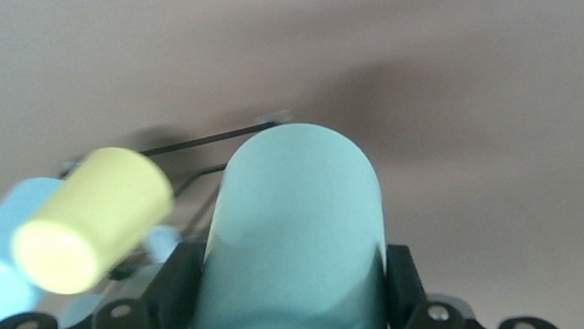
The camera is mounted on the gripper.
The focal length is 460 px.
- required jaw opening for the yellow cup located at (x=115, y=196): 64 mm
- the yellow cup located at (x=115, y=196) distance from viewpoint: 319 mm
